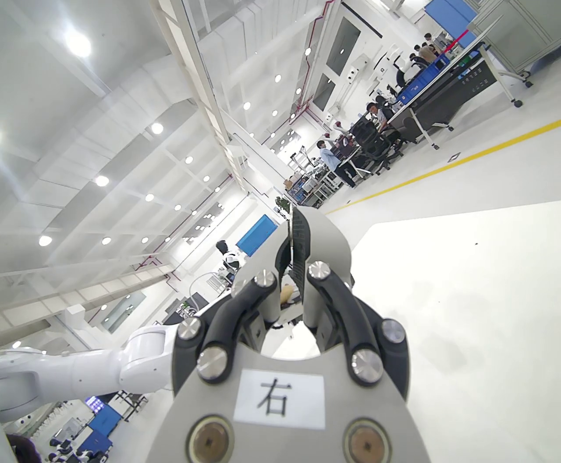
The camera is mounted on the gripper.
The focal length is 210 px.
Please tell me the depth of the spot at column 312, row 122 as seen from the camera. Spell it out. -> Six hundred fifty-five centimetres.
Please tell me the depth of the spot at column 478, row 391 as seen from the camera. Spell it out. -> Nineteen centimetres.
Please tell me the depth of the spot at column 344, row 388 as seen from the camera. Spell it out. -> Six centimetres.
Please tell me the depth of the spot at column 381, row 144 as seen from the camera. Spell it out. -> Three hundred forty-eight centimetres.
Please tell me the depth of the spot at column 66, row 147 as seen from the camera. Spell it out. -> Two hundred sixty-three centimetres.
